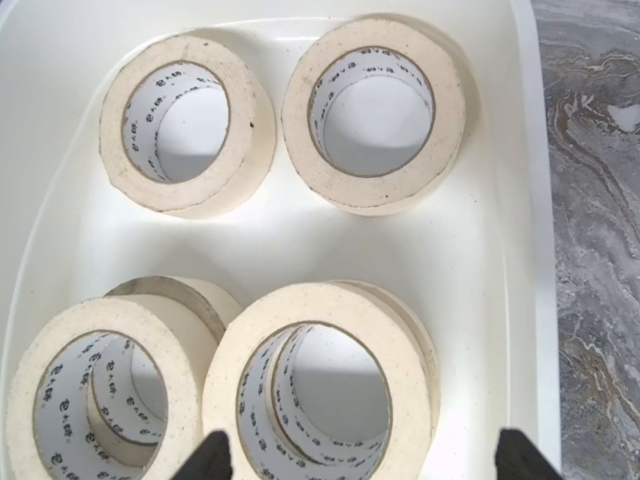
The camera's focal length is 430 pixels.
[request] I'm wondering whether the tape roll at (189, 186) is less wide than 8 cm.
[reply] no
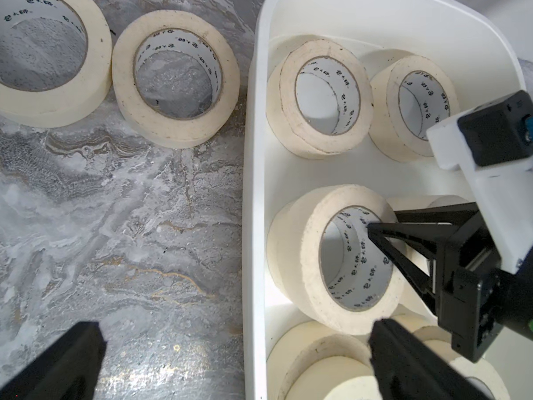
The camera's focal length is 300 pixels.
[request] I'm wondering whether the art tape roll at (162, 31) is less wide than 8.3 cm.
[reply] no
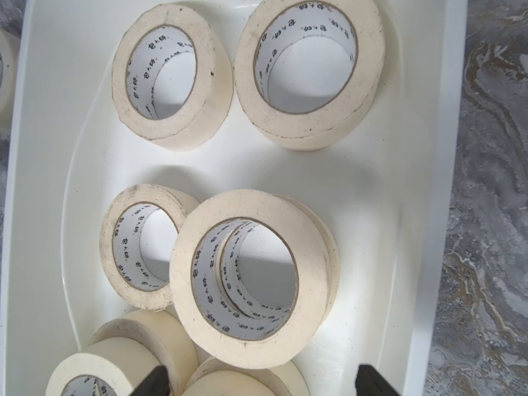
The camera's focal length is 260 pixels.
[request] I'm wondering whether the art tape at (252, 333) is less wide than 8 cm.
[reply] no
